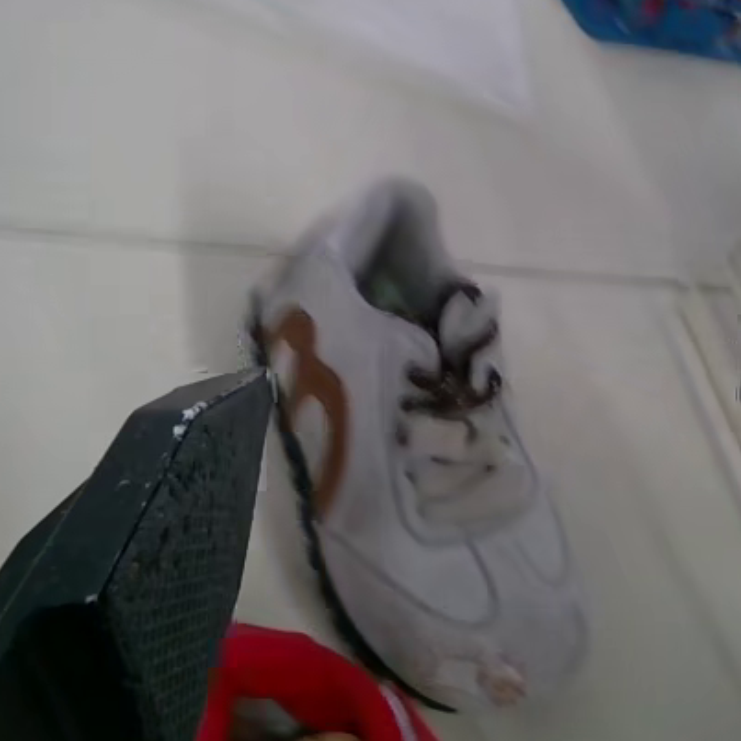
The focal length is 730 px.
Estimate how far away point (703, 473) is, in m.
0.314
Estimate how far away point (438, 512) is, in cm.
20.1
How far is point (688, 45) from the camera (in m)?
0.547
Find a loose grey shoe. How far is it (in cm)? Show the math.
Pixel: (409, 455)
Endpoints: (341, 211), (482, 708)
Apparent size = √((482 − 341)² + (708 − 211)²) = 517 px
Physical size ≈ 15.3 cm
Distance from the camera = focal length × physical size / apparent size = 730 × 15.3 / 517 = 21.6 cm
